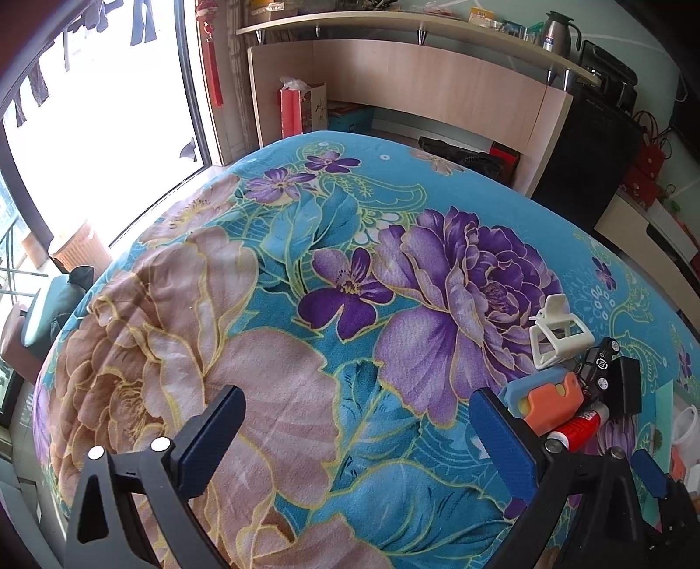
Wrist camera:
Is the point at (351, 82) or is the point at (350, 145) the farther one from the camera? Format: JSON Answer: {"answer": "point at (351, 82)"}
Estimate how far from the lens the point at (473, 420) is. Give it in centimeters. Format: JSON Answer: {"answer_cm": 10.1}
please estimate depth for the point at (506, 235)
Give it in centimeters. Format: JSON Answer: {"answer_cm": 23.8}
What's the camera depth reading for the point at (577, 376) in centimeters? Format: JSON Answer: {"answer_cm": 14.2}
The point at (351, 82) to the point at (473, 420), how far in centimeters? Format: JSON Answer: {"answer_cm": 155.2}
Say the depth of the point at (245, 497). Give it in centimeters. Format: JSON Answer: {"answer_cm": 11.2}
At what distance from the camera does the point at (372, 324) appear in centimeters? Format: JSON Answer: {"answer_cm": 17.7}
